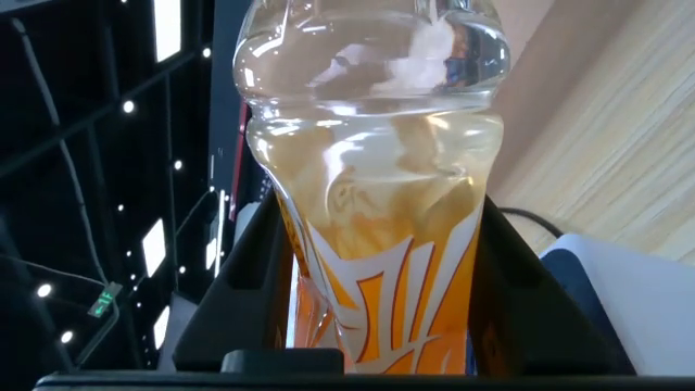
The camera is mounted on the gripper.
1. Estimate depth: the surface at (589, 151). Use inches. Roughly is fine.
10
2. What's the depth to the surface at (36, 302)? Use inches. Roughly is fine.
101
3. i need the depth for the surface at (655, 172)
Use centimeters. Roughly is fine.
20
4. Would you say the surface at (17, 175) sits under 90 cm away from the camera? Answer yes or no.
no
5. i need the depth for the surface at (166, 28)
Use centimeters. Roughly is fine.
290
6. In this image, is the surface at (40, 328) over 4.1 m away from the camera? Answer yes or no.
no
